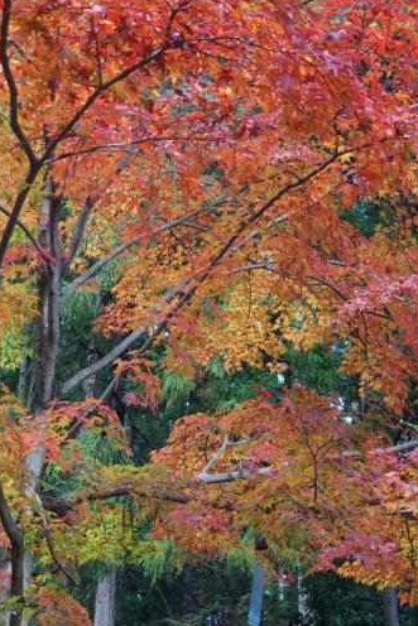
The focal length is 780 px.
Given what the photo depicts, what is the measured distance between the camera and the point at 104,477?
485 cm

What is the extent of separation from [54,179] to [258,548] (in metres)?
2.67

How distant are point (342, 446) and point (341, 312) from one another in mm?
923

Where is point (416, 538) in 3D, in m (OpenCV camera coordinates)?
(1.47, 1.59, 5.53)

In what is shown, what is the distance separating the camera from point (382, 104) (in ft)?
12.0

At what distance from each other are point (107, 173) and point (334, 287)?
5.45ft

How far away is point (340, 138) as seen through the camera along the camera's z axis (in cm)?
407

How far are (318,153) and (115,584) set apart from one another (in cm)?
931

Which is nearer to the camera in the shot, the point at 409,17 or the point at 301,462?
the point at 409,17

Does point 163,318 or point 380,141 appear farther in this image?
point 163,318

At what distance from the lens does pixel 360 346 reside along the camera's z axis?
5754 mm

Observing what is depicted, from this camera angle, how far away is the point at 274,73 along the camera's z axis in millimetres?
2870

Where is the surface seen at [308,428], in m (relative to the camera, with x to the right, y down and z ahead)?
(0.57, 0.65, 4.43)

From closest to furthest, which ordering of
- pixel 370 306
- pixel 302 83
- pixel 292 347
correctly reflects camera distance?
1. pixel 302 83
2. pixel 370 306
3. pixel 292 347

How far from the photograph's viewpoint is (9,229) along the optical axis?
3.22 metres

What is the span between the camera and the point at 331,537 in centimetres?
433

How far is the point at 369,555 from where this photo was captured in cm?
423

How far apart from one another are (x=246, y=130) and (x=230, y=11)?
1251 millimetres

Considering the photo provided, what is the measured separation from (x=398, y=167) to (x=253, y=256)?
2.06 metres

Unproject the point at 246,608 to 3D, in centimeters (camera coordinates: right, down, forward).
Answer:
(61, 474, 1256)

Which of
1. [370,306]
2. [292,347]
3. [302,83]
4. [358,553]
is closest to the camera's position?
[302,83]

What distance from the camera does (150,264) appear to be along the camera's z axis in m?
6.18

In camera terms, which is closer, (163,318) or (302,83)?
(302,83)
